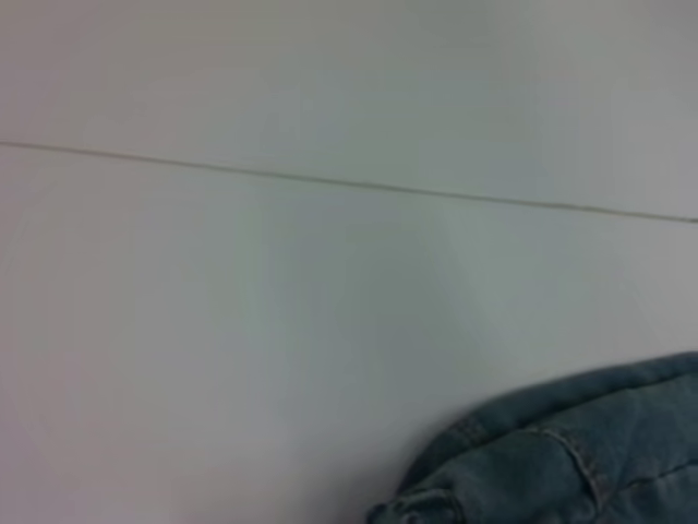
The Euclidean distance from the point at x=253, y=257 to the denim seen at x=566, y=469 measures 0.17 m.
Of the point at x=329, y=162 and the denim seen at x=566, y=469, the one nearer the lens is the denim seen at x=566, y=469.
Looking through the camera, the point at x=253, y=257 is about 0.32 m away.
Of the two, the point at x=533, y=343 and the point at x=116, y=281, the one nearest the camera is the point at x=116, y=281.
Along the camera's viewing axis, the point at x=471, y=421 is 0.29 m out.
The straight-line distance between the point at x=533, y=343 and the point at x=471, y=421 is 0.08 m.
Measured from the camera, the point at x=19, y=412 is 0.24 m away.
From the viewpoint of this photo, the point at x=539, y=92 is 0.53 m away.
